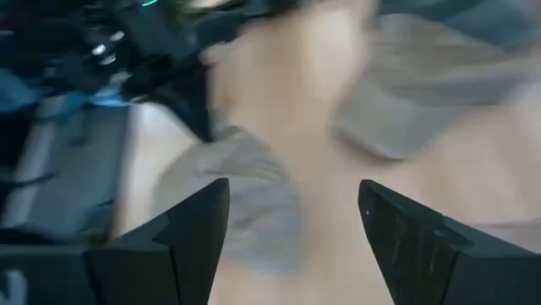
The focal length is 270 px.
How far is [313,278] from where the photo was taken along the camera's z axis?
33.8 cm

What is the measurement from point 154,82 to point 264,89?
0.876 feet

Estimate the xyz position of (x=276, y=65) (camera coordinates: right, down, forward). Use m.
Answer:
(0.011, -0.162, 0.510)

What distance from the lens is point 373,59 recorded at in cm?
41.5

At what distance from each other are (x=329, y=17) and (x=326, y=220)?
1.243 feet

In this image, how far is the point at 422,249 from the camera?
2.81 inches

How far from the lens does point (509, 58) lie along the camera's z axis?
0.319 metres

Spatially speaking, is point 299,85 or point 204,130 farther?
point 299,85

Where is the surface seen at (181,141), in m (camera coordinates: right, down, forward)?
(-0.167, -0.021, 0.514)

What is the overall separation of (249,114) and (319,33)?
0.201m

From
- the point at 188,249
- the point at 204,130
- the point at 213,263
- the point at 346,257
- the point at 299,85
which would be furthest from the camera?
the point at 299,85

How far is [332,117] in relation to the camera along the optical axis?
0.423 meters

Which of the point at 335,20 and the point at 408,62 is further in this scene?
the point at 335,20

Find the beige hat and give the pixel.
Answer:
(245,199)

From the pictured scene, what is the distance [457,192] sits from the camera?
32.2cm

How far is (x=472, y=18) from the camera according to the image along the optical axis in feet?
1.200

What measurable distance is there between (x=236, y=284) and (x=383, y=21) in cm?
43.3

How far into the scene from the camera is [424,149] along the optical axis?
0.356 m
